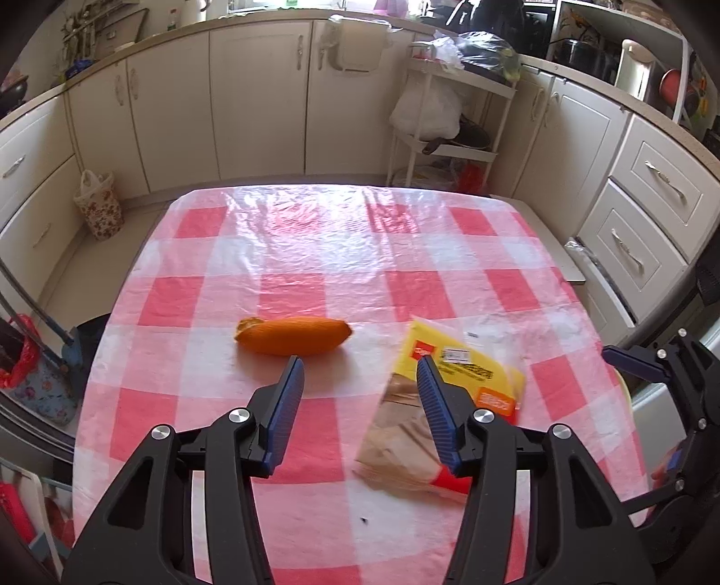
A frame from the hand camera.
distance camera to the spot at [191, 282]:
8.5 in.
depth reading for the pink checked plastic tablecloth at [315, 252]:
10.2 in.
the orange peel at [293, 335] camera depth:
6.9 in.
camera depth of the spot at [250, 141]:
35.6 in.
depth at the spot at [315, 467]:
5.5 in.
